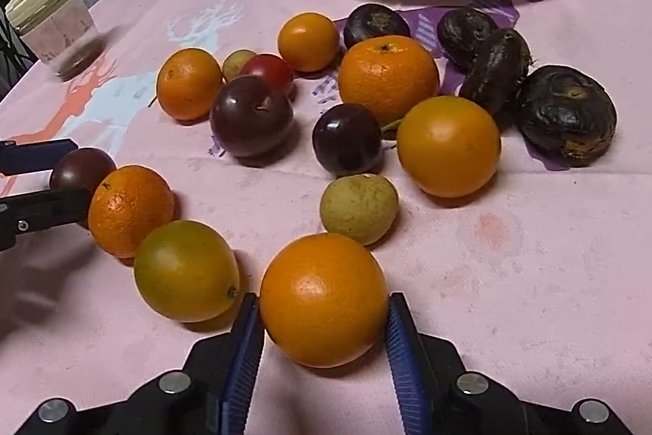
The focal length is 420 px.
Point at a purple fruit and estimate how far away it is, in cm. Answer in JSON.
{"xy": [347, 138], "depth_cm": 15.7}
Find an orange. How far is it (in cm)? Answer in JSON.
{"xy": [324, 287], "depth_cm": 10.5}
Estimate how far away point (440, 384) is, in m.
0.076
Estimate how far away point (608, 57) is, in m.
0.172
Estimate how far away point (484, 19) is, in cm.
19.1
